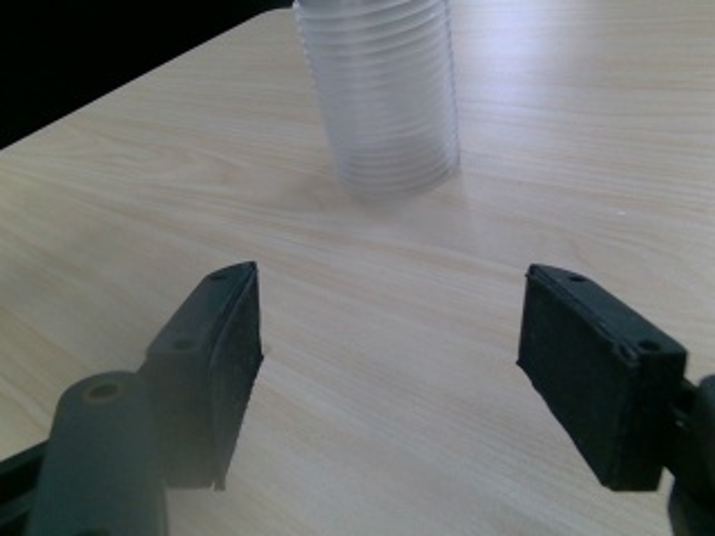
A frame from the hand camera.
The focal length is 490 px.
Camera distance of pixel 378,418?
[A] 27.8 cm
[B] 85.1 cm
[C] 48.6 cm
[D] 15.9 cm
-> D
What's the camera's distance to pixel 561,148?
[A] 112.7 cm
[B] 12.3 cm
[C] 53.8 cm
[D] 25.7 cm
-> D
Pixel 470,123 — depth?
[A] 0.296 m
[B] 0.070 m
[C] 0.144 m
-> A
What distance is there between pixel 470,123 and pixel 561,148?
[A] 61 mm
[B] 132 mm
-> A
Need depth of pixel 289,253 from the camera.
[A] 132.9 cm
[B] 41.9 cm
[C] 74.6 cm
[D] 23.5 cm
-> D
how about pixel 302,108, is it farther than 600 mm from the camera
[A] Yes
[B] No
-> B
